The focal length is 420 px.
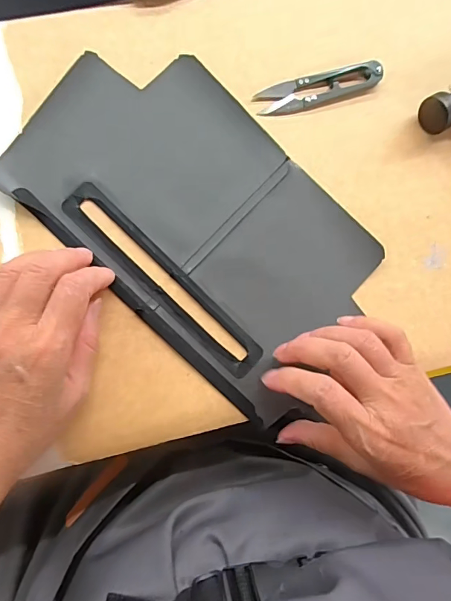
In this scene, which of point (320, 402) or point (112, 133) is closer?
point (320, 402)

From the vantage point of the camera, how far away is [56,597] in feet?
1.02

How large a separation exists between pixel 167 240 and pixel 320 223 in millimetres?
116

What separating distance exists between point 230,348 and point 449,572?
17.7cm

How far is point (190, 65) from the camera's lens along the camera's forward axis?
0.32m

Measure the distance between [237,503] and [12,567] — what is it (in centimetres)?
21.5

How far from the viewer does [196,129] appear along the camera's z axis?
315mm

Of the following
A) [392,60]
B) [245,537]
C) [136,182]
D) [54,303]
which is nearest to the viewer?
[54,303]

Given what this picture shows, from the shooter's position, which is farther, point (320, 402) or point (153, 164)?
point (153, 164)

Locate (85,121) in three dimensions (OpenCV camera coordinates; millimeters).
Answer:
(-100, -128, 305)

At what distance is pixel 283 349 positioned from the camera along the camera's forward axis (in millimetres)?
291

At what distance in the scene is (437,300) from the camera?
33.3 centimetres

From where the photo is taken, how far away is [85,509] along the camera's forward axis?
34.3 centimetres

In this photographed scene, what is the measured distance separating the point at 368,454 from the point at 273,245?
15.6 cm

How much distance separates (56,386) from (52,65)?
227 millimetres

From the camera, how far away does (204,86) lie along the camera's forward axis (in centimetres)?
31.7

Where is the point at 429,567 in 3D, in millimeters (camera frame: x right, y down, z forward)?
(102, 133, 208)

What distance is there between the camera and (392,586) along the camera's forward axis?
0.650 feet

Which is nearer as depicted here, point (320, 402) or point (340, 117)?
point (320, 402)

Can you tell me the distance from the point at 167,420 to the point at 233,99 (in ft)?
0.79

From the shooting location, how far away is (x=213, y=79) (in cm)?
31.9

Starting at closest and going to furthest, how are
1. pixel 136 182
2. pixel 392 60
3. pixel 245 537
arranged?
pixel 245 537, pixel 136 182, pixel 392 60

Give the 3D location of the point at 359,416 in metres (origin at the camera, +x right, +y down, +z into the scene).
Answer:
(0.081, 0.071, 0.255)
